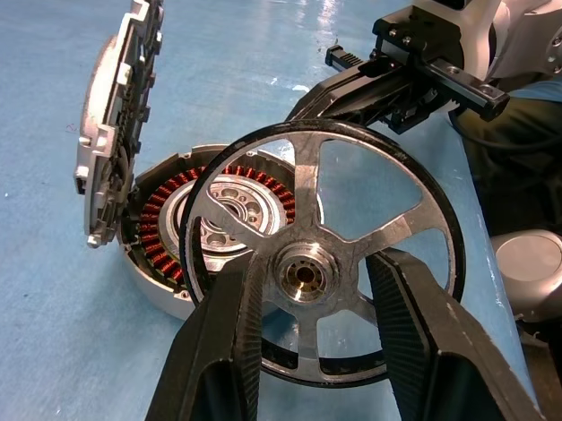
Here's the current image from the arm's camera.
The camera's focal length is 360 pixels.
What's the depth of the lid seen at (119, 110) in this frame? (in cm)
10.8 cm
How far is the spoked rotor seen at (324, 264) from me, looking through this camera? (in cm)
9.4 cm
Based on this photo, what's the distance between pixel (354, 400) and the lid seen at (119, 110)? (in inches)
5.5 in
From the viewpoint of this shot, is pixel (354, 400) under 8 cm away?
No
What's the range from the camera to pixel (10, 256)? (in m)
0.166 m
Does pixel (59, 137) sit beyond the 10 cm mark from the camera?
Yes
